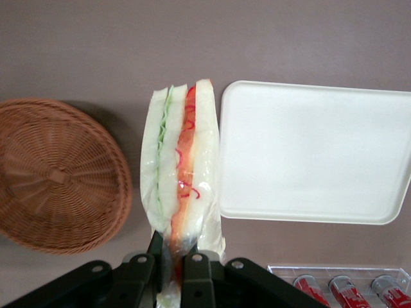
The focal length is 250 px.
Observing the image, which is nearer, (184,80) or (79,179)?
(184,80)

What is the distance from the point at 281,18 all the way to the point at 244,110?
0.16 meters

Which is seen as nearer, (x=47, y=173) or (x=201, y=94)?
(x=201, y=94)

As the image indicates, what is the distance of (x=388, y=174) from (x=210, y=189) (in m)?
0.50

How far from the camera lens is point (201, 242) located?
0.14m

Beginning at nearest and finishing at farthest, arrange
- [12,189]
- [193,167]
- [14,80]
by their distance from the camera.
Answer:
1. [193,167]
2. [14,80]
3. [12,189]

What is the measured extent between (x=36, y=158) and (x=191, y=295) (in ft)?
1.60

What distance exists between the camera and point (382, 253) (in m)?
0.55

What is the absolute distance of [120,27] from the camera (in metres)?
0.41

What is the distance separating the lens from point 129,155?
47.4 cm

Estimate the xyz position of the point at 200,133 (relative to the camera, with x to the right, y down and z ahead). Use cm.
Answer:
(-0.4, -1.5, 15.2)

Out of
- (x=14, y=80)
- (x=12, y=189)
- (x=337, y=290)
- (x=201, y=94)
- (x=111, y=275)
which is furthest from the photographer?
(x=337, y=290)

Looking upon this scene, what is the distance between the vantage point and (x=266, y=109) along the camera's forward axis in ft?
1.47

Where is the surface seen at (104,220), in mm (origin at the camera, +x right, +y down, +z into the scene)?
(-201, 124, 485)

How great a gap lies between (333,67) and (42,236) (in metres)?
0.63

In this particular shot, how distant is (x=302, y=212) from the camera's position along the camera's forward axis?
51.2cm

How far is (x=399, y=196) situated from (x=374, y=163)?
0.10 meters

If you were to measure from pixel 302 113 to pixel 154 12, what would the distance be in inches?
12.06

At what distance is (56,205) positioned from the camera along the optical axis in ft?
1.60

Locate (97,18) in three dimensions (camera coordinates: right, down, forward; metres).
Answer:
(-0.180, -0.227, 0.404)

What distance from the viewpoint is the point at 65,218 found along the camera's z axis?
0.50 meters

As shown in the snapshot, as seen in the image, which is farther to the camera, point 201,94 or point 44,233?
point 44,233

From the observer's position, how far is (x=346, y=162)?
18.92 inches
